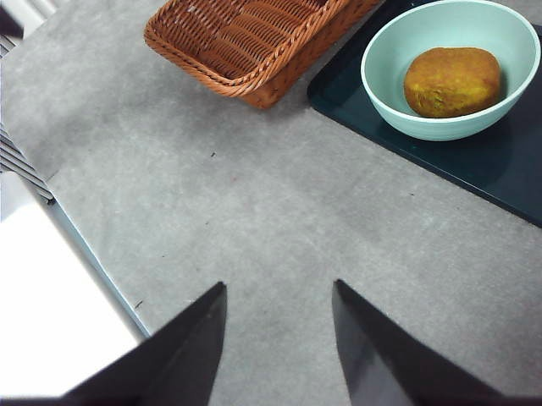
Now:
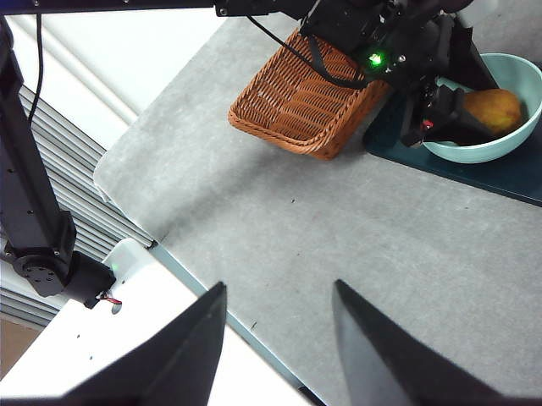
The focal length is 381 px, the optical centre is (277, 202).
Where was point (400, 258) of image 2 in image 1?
[325, 246]
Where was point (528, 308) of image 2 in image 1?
[462, 331]
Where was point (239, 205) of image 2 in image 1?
[147, 150]
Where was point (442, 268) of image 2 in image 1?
[370, 265]
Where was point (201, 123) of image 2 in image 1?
[120, 37]
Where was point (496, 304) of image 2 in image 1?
[425, 320]
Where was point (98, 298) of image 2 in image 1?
out of view
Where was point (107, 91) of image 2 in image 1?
out of view
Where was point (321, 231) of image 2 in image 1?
[239, 198]
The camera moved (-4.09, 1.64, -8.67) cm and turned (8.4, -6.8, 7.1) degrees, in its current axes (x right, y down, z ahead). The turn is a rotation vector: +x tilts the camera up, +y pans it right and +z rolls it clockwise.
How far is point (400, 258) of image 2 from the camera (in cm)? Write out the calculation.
In image 1: (325, 246)
Lens distortion: small
With the camera's turn undone = (325, 246) rotated by (-8.4, 6.8, -7.1) degrees = (383, 296)
Parallax in y = 296 - 258 = 38 px
Pixels from centre = 296 - 202 = 94 px
Depth = (focal length * move down - pixels from centre * move ahead) / parallax = (381 * 1.64 - 94 * (-8.67)) / 38 = (624.84 - (-814.98)) / 38 = 1439.82 / 38 = 37.9 cm
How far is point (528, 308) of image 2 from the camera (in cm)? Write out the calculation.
In image 1: (462, 331)
Lens distortion: small
With the camera's turn undone = (462, 331) rotated by (-8.4, 6.8, -7.1) degrees = (556, 378)
Parallax in y = 378 - 308 = 70 px
Pixels from centre = 378 - 202 = 176 px
Depth = (focal length * move down - pixels from centre * move ahead) / parallax = (381 * 1.64 - 176 * (-8.67)) / 70 = (624.84 - (-1525.92)) / 70 = 2150.76 / 70 = 30.7 cm
